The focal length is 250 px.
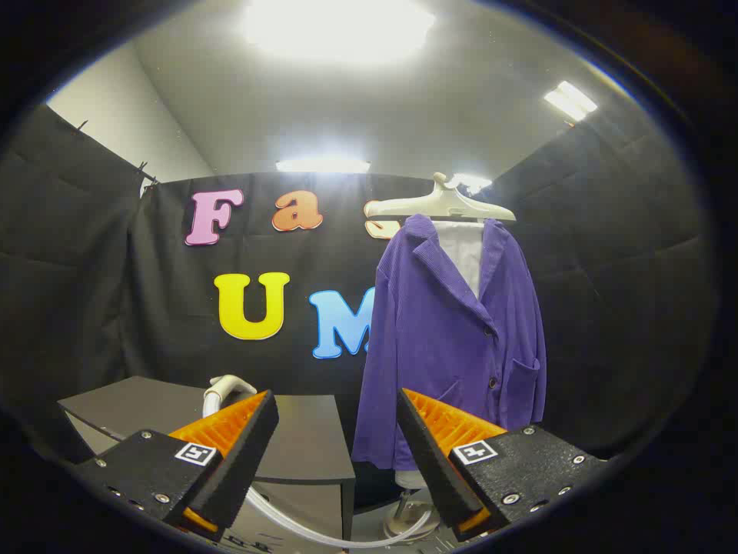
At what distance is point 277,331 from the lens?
940 millimetres

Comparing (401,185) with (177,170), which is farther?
(177,170)

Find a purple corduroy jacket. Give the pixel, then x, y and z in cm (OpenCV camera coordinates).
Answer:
[452,339], at (16.4, 13.6, 45.6)

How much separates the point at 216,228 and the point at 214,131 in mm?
1773

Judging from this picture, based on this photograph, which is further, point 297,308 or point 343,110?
point 343,110

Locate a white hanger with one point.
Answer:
[441, 203]

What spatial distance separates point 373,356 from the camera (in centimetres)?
46.3

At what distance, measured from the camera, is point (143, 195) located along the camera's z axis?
80.7 cm

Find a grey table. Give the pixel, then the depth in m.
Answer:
(298, 438), 0.288 m

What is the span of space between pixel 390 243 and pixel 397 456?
19.68 inches

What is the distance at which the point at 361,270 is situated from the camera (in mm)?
1070

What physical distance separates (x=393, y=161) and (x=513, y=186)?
2.19 metres

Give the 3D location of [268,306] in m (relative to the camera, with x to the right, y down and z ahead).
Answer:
(-0.404, 0.137, 0.956)

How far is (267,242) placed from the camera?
1.02 m

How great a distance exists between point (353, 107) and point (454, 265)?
223.5 centimetres

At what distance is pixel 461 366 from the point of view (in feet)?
1.46

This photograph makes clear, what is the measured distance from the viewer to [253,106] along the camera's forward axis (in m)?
1.54

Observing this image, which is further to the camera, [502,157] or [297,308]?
[502,157]

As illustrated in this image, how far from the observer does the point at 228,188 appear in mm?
1010

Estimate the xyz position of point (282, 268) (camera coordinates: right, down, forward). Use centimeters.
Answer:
(-36.2, -4.1, 101.5)
